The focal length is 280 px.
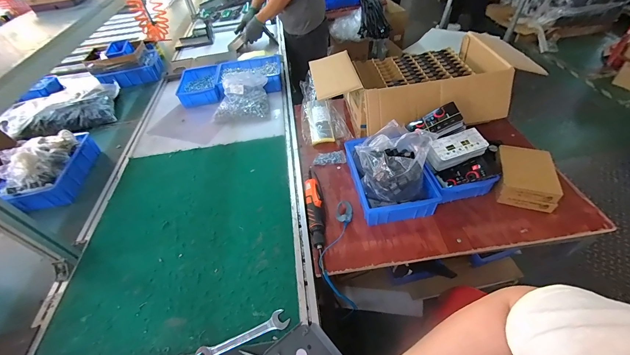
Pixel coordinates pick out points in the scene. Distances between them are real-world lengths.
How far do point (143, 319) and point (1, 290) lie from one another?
42.2 cm

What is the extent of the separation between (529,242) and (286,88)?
1.04 m

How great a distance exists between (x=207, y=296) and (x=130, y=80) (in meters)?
1.26

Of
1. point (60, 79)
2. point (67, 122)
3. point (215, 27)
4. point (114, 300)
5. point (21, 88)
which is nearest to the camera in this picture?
point (114, 300)

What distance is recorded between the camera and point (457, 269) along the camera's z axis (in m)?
1.09

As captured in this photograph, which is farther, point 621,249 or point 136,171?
point 621,249

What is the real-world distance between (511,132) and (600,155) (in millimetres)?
1244

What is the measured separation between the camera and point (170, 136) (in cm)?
110.3

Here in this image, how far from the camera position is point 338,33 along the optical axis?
2.11 meters

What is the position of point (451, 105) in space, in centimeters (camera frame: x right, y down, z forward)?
(40.5, -21.1, 81.8)

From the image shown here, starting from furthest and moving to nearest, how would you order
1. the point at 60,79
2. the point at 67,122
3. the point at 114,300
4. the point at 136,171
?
1. the point at 60,79
2. the point at 67,122
3. the point at 136,171
4. the point at 114,300

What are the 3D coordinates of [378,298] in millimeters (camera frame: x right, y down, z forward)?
(238, 456, 1043)

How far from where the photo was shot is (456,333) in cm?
30.5

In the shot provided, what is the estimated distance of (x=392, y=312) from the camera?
1.02 meters

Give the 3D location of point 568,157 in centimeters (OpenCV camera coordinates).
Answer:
(160.6, -12.4, 175.1)

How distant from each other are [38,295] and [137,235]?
0.24m

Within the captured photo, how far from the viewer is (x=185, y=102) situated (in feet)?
3.94

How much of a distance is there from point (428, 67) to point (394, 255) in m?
0.72

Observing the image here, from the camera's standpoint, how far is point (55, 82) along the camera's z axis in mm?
1463

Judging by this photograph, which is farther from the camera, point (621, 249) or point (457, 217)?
point (621, 249)

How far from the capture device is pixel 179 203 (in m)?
0.85

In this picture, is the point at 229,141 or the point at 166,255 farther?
the point at 229,141

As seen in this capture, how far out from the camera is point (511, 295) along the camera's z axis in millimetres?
309
